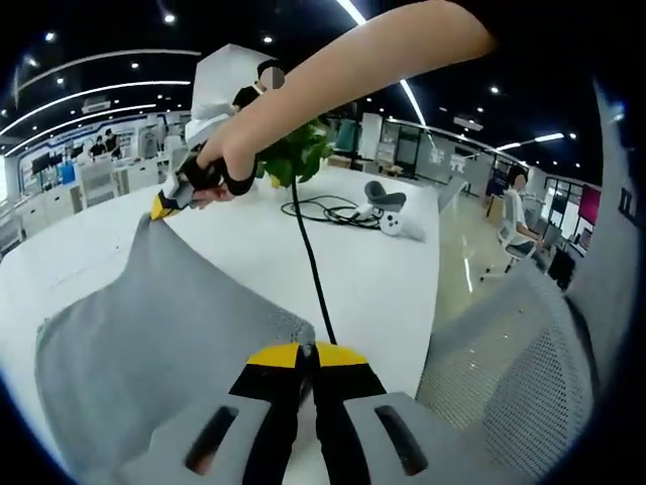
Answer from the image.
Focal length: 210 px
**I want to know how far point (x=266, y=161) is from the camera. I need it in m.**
0.607

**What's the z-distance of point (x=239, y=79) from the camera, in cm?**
249.4

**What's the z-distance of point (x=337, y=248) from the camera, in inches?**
18.1

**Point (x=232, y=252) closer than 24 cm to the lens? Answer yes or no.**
No

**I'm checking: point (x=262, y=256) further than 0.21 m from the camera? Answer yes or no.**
Yes

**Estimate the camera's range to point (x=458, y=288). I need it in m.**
1.832

